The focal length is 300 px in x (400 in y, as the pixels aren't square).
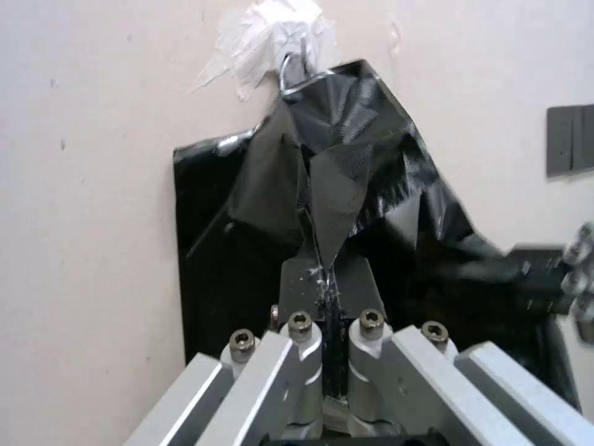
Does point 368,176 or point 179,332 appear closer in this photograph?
point 368,176

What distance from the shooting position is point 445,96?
1.419 feet

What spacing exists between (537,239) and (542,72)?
0.215m

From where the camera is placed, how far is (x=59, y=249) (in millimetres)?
295

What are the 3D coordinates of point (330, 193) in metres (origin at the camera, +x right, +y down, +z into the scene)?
(0.015, -0.011, 0.139)

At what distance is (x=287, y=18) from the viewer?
0.346 m

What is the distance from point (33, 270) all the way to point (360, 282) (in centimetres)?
32.6

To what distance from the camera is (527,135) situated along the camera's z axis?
1.652ft

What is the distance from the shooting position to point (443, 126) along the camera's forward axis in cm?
43.7

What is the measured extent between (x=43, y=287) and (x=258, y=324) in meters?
0.216

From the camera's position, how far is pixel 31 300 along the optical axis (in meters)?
0.291

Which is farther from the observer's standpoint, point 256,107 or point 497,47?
point 497,47

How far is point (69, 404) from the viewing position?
31.1 centimetres

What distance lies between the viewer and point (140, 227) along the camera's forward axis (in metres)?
0.319

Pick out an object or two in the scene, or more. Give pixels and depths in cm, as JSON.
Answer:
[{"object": "clip", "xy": [297, 67], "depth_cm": 35.3}, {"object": "trash bag", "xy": [336, 191], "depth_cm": 13.8}]

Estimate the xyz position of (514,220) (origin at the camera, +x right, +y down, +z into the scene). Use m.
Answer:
(0.373, -0.006, 0.514)

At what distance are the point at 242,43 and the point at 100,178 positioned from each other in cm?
18.4
